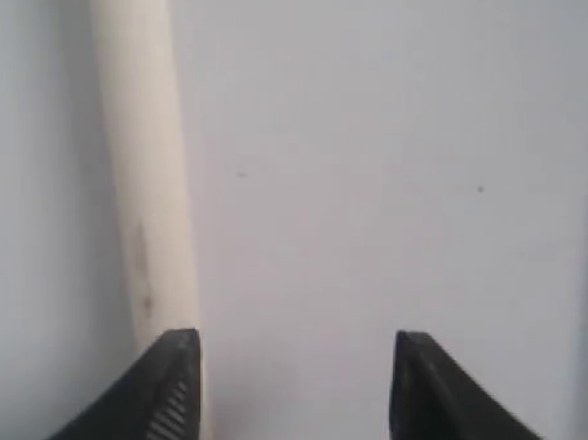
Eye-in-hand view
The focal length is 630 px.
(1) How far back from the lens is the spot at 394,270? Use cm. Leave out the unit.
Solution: 15.3
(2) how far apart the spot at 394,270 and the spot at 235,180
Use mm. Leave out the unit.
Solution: 44
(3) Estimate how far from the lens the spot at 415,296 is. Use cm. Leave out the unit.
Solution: 15.5
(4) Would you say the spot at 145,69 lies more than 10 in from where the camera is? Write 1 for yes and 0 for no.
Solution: 0
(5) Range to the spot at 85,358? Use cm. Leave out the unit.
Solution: 16.0
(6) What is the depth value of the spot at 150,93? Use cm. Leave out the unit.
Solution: 13.7
